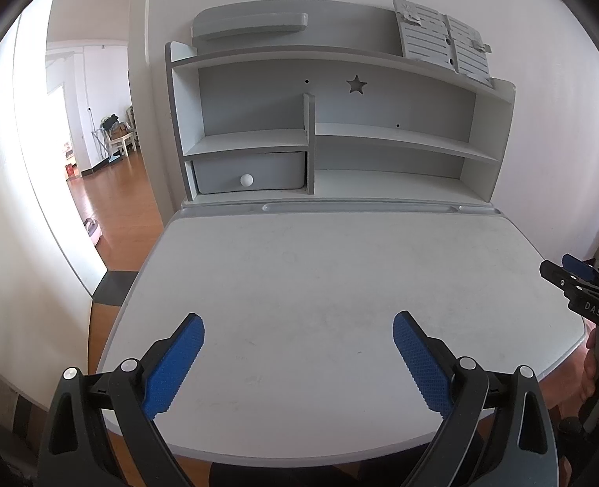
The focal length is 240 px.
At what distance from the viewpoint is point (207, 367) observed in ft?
0.680

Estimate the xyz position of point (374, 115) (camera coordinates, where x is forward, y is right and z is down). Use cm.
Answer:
(51.4, 18.5, -31.4)

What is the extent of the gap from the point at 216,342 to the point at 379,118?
58.0cm

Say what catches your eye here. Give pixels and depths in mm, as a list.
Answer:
- grey-white shelf hutch (334, 131): 440 mm
- small drawer (250, 172): 464 mm

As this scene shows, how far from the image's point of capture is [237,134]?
51.0 cm

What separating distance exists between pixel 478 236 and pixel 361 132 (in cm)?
31.9

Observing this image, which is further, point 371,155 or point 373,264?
point 371,155

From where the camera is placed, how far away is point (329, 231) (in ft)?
1.266

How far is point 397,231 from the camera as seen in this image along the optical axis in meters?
0.388

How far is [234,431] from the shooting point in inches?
6.19

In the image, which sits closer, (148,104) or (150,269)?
(150,269)

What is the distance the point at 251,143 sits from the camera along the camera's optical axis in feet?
1.448

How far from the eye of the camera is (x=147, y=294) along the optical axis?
0.277m

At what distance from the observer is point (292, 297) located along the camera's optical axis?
282 mm

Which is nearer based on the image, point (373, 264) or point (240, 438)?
point (240, 438)

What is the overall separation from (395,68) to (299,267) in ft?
1.703

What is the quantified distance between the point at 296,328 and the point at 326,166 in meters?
0.458

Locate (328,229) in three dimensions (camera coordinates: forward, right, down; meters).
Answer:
(0.390, 0.046, -0.023)
